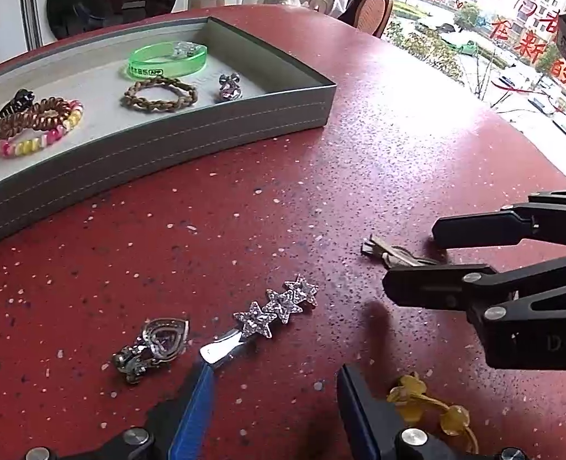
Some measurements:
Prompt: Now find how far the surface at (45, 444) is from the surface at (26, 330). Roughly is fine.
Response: About 0.05 meters apart.

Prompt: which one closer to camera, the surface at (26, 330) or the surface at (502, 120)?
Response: The nearer one is the surface at (26, 330).

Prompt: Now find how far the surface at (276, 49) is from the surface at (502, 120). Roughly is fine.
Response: 0.34 meters

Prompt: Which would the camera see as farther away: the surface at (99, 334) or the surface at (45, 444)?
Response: It's the surface at (99, 334).

